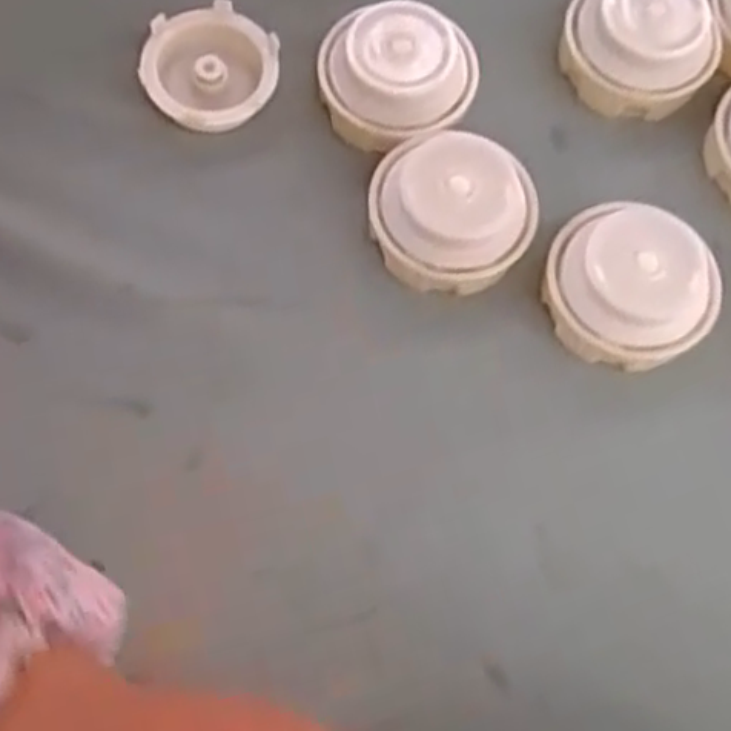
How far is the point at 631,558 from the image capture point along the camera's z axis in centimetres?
38.4

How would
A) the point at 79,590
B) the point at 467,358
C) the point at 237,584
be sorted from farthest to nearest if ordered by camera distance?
the point at 467,358
the point at 237,584
the point at 79,590

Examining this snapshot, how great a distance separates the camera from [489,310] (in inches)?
16.42

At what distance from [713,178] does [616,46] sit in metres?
0.068

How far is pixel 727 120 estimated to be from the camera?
44.2 cm

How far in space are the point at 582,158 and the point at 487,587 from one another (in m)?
0.186

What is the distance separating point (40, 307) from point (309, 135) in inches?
5.22

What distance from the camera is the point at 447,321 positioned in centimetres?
41.5

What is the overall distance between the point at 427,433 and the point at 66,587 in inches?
6.33

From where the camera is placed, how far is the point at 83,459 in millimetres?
375

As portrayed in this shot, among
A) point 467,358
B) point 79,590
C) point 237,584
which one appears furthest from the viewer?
point 467,358

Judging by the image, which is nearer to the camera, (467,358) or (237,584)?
(237,584)

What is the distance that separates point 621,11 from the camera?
16.57 inches

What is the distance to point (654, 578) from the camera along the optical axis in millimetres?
382

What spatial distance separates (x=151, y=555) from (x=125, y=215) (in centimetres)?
13.6

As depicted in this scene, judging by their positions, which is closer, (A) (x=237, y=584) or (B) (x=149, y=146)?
(A) (x=237, y=584)

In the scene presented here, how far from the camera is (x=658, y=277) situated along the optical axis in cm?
39.0

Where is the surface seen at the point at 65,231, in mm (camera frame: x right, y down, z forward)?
(-117, -53, 405)

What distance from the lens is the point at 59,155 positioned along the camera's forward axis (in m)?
0.413

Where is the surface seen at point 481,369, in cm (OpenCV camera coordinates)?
(4.4, 0.2, 40.9)

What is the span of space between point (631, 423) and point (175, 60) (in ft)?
0.766

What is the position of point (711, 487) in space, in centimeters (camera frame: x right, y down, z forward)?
(12.7, 4.5, 39.7)

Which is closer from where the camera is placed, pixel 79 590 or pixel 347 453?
pixel 79 590
